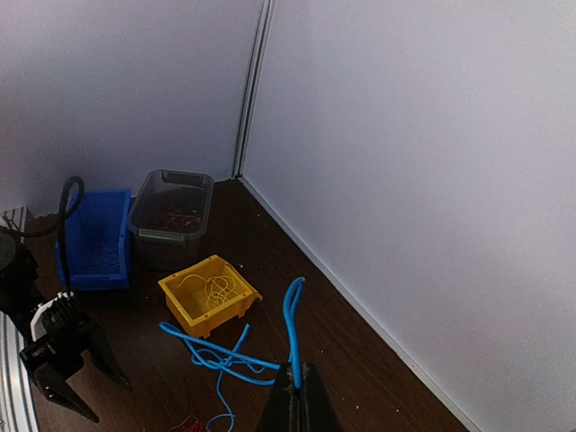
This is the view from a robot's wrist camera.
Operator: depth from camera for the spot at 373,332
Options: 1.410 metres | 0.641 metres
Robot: 0.641 metres
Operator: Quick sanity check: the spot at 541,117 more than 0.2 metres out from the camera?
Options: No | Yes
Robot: Yes
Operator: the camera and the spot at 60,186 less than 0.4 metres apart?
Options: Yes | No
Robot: No
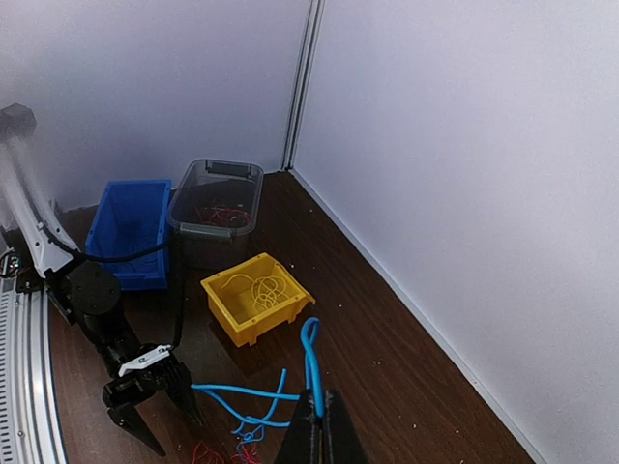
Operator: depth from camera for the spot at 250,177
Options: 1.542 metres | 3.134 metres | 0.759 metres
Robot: 0.759 metres
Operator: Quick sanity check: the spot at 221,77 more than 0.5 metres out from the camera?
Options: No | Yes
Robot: Yes
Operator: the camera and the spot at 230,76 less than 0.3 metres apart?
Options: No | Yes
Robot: No
